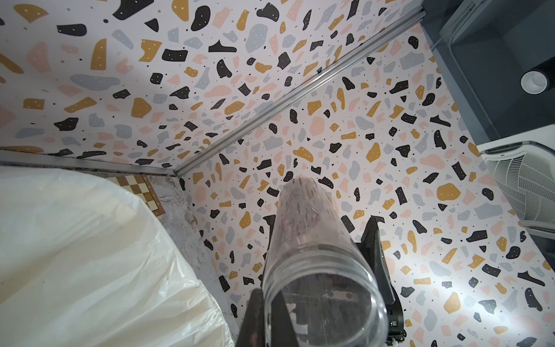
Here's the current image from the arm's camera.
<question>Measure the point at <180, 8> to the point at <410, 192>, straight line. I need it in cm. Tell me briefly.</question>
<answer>Around 71.4 centimetres.</answer>
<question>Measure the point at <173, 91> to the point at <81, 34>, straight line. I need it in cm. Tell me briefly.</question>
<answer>Around 17.2 centimetres.</answer>
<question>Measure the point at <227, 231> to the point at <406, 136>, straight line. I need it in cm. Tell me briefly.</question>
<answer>Around 67.0 centimetres.</answer>
